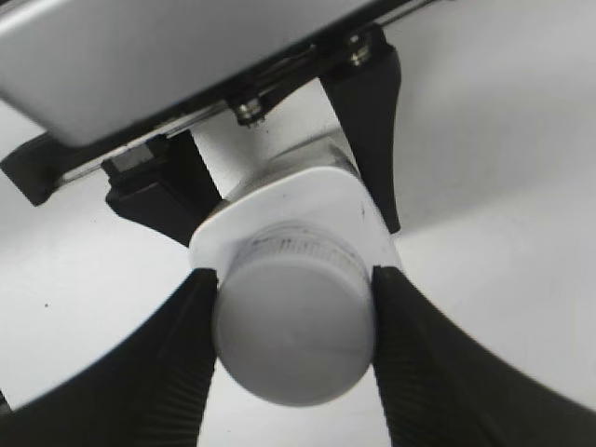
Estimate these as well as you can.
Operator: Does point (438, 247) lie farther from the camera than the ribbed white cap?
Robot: Yes.
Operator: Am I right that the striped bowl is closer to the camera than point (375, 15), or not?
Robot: I can't tell, because I don't see any striped bowl.
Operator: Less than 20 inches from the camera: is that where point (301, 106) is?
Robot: Yes.
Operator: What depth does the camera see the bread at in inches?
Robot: I don't see the bread anywhere in the frame.
